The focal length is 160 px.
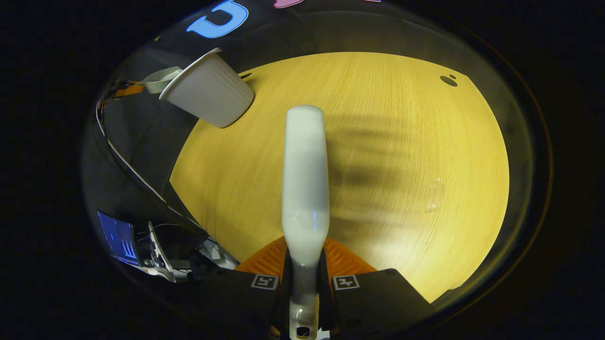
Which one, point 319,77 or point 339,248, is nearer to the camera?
point 339,248

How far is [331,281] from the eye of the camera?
6.6cm

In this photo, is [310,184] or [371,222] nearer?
[310,184]

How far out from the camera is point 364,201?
0.145m

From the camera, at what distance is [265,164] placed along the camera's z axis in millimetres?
198

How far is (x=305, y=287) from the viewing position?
0.083 m

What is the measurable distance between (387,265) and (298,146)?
0.528 ft

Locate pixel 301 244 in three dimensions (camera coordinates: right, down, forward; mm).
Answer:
(-2, 54, 91)

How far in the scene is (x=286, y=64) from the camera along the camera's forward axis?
26.7cm

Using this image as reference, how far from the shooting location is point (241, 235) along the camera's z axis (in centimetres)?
18.4

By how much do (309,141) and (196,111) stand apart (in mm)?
252

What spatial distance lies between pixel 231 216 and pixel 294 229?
0.494 ft

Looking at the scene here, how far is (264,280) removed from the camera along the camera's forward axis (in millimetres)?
60

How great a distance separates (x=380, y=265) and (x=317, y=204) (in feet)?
0.379

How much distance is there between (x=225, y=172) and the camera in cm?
22.3

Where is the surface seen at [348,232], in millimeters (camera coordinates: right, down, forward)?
(47, 69, 141)

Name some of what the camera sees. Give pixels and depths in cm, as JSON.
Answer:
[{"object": "desktop", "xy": [401, 141], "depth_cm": 14.4}]

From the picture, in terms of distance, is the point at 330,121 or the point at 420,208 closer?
the point at 420,208
